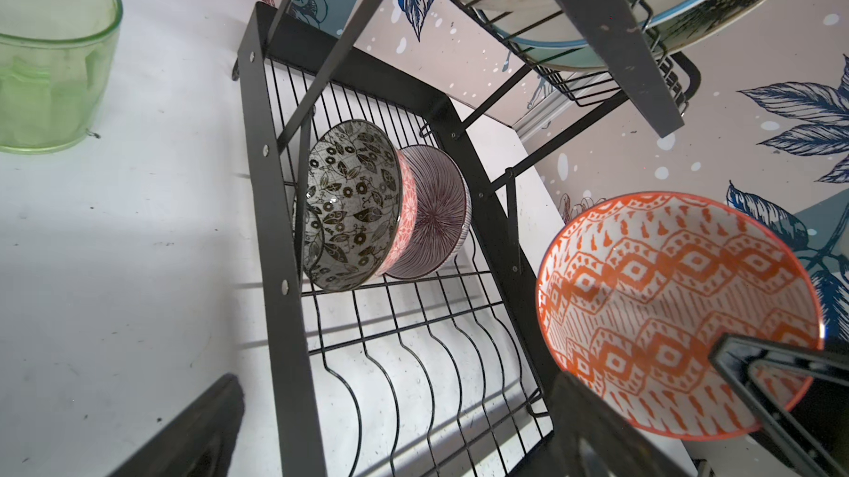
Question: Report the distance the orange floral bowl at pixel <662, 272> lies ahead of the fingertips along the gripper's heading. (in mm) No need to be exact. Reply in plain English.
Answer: Approximately 95 millimeters.

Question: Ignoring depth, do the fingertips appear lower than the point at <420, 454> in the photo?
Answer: No.

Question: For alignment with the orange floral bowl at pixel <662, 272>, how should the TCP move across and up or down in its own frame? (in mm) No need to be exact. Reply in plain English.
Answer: The gripper should go 167 millimeters to the right and 35 millimeters down.

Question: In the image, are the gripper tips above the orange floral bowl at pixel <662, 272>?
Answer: No.

